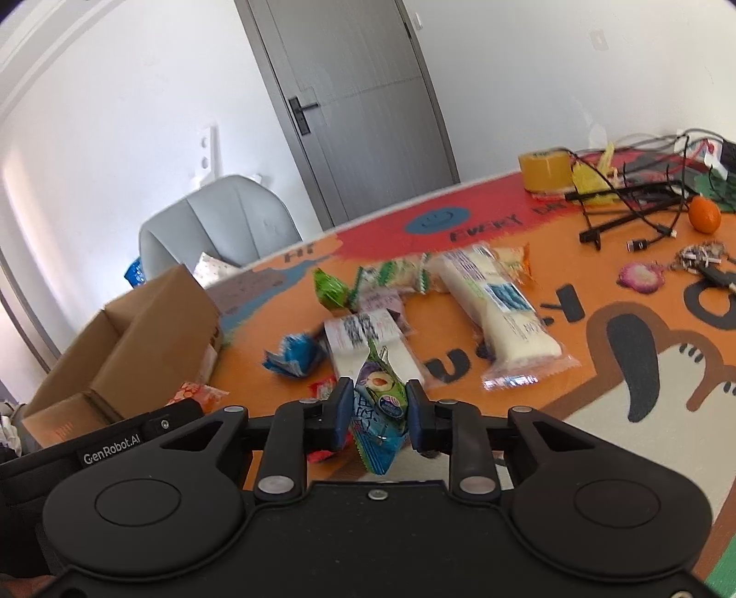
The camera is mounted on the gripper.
(1) Which side of the green packet near (330, 288) would I tap, left or right as seen in the image, to move it closer to the tape roll?
Solution: left
(2) Which direction, right or left, must x grow across the image so that the green packet near (330, 288) gets a smaller x than the long white packet near (497, 304)?
Solution: right
(3) If you cut the photo in half but wanted to keep the tape roll, which half would you keep, right or left?
Solution: right
(4) If you swept your eyes down from the top edge of the picture, which of the tape roll or the green packet near (330, 288) would you come to first?
Solution: the tape roll
(5) To make 'the tape roll is ___ the camera than the long white packet near (497, 304)' false, which would you put in the blank, closer to or farther from?
Solution: closer to
(6) Is the box near (124, 350) closer to the image's left edge than to its right edge?
Solution: yes
